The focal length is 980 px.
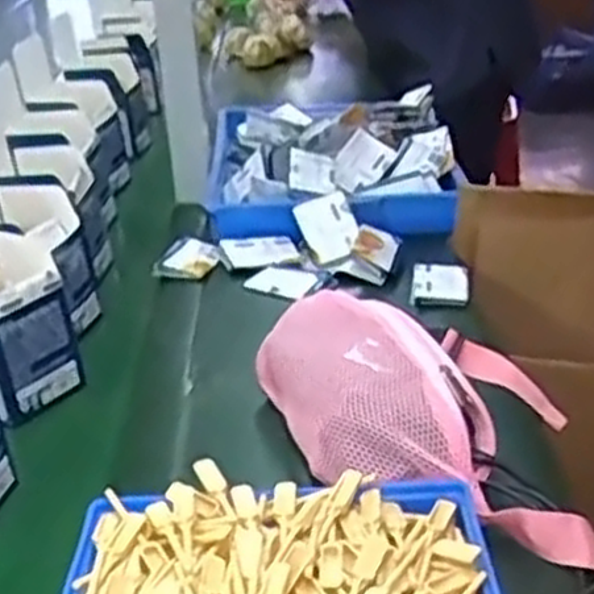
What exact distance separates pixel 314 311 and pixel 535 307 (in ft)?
1.194

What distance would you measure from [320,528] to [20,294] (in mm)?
341

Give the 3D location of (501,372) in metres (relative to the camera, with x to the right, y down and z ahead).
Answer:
(0.165, 0.061, 0.783)

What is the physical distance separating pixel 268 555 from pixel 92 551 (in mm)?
106

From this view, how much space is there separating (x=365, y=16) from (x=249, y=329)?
1.091 metres

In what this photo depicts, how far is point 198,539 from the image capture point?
1.792 feet

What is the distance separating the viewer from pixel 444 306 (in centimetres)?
90.1

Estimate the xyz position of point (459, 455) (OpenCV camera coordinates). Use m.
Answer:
(0.104, 0.101, 0.614)

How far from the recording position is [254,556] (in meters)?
0.521

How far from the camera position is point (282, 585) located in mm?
496

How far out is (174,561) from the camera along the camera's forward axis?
20.73 inches

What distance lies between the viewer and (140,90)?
143.7 cm

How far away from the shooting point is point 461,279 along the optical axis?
0.923 metres

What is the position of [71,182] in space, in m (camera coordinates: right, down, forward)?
(-0.225, -0.111, 1.035)

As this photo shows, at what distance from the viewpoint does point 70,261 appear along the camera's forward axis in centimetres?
92.1

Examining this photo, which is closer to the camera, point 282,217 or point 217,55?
point 282,217

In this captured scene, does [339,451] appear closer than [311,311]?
Yes

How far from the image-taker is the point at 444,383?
0.663 meters

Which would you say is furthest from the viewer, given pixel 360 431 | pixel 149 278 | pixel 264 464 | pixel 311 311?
pixel 149 278

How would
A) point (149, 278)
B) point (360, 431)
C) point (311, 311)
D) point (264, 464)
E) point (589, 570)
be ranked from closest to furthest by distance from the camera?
point (589, 570) → point (360, 431) → point (264, 464) → point (311, 311) → point (149, 278)

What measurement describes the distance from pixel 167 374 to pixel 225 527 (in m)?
0.300

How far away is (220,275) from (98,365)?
0.587 ft

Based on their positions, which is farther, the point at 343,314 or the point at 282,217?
the point at 282,217
